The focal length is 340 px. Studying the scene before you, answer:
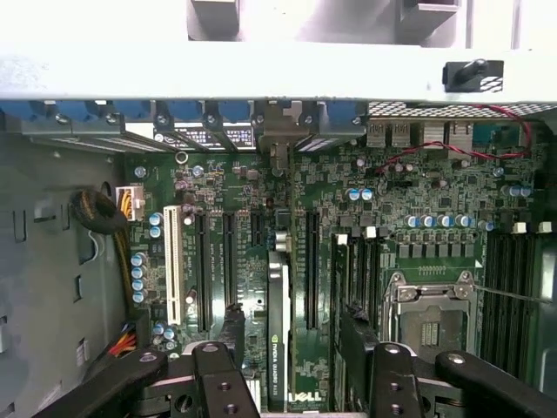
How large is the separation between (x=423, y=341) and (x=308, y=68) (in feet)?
0.815

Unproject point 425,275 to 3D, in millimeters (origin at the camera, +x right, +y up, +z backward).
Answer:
(116, -49, -269)

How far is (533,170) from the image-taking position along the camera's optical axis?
26.7cm

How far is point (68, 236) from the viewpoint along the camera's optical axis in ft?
0.625

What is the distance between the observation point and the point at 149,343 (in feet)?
0.830

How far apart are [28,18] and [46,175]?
167 mm

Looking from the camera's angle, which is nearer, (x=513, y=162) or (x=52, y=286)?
(x=52, y=286)

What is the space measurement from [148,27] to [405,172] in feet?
0.738

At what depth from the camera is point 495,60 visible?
0.107m

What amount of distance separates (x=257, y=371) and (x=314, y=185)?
0.501 feet

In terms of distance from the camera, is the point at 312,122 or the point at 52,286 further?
the point at 52,286

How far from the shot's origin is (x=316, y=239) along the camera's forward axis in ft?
0.832

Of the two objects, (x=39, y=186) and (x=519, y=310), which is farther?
(x=519, y=310)

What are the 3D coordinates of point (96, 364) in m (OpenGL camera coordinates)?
(-0.110, -0.092, -0.205)

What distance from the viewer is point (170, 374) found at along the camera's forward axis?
9.4 centimetres

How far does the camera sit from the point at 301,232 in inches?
10.24

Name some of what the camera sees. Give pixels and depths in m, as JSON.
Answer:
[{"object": "green motherboard", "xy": [418, 200], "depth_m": 0.263}, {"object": "gpu", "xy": [277, 334], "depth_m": 0.193}]

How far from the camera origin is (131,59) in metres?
0.101
